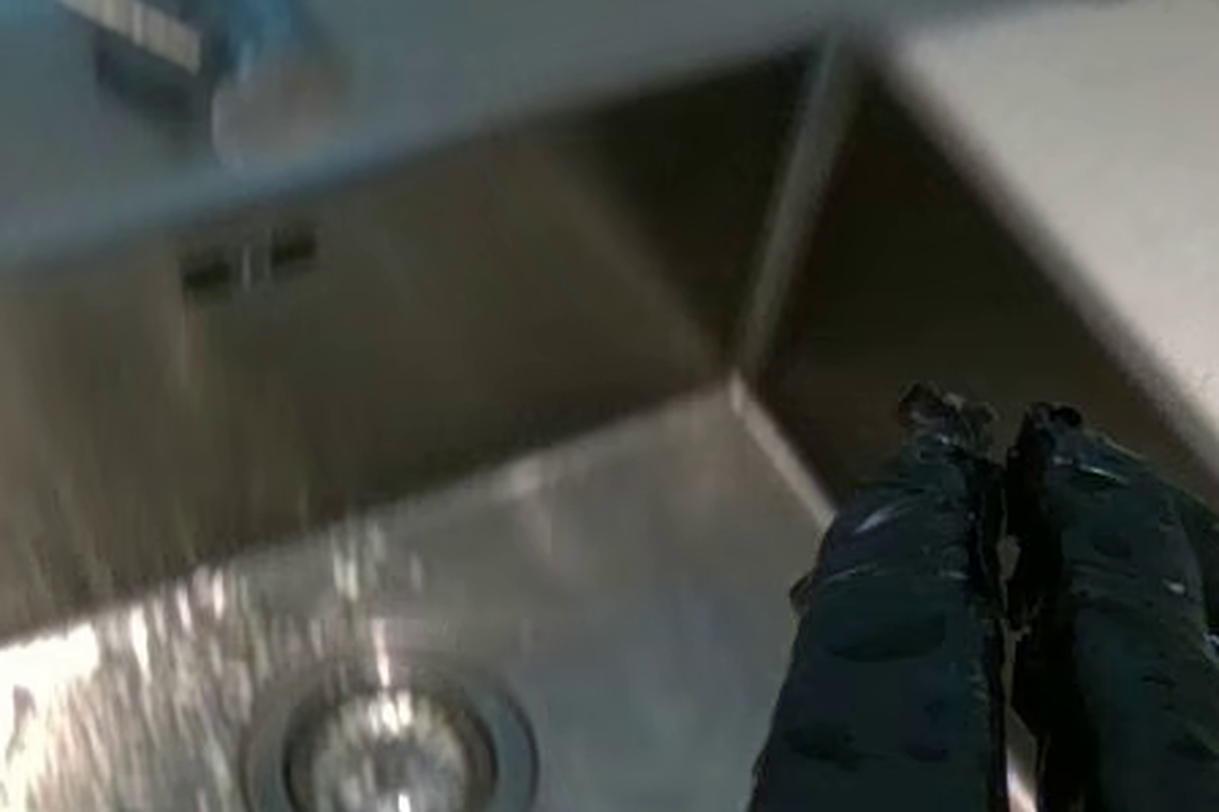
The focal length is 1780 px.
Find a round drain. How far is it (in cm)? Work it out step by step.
Location: (395, 750)
Edges: (251, 755), (529, 804)
Size in the image = √((529 − 251)² + (804 − 755)²) = 282 px
Real size ≈ 10.8 cm
Distance = focal length × real size / size in the image = 1780 × 10.8 / 282 = 68.2 cm
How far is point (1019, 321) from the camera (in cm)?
64.9
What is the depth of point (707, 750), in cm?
72.5
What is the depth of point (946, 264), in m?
0.67
